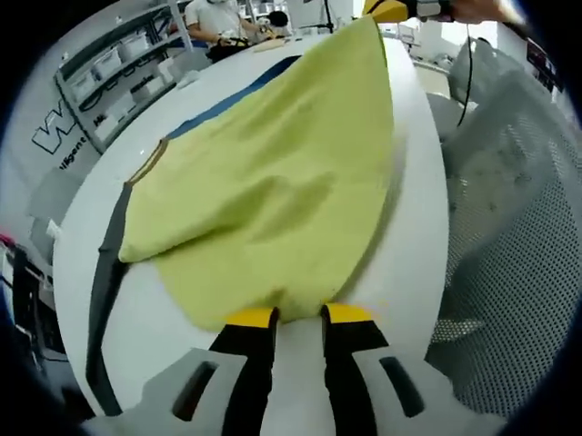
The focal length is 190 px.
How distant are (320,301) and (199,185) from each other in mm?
184

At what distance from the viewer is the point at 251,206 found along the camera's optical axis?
0.170 m

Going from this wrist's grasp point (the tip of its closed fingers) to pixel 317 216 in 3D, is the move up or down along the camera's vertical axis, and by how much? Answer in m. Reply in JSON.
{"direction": "up", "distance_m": 0.052}

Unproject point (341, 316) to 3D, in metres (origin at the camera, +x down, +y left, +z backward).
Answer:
(0.051, -0.024, -0.089)

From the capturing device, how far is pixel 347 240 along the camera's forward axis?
0.476ft

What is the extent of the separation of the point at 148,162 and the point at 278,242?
0.337 m

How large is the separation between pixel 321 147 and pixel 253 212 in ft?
0.313

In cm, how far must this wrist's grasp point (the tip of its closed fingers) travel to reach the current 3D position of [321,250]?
4.0

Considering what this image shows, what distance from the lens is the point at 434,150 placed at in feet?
0.621

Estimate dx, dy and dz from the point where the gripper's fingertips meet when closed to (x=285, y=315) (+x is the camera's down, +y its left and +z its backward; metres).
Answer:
(0.019, 0.004, -0.002)

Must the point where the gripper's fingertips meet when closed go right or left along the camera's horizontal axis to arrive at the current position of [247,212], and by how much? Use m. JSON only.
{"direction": "left", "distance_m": 0.039}

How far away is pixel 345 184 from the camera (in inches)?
6.66

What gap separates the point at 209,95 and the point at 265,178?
17.80 inches

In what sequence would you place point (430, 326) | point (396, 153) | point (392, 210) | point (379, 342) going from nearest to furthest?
1. point (379, 342)
2. point (430, 326)
3. point (392, 210)
4. point (396, 153)

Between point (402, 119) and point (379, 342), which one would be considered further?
point (402, 119)

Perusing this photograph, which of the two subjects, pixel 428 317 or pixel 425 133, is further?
pixel 425 133

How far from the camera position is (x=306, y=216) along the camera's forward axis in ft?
0.529

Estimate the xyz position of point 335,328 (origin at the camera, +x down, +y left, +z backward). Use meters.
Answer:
(0.052, -0.019, -0.078)

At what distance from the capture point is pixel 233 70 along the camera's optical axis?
1.897 feet

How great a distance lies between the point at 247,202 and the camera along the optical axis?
17.0cm

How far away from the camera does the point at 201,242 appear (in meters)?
0.172

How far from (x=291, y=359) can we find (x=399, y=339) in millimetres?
81

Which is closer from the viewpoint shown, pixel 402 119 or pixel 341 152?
pixel 341 152

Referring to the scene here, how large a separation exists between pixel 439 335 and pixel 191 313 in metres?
0.208

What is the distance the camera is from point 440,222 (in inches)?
5.67

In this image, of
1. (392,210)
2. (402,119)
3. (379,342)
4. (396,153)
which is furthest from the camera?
(402,119)

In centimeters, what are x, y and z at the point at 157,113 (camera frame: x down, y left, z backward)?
(-39.0, 51.3, -50.9)
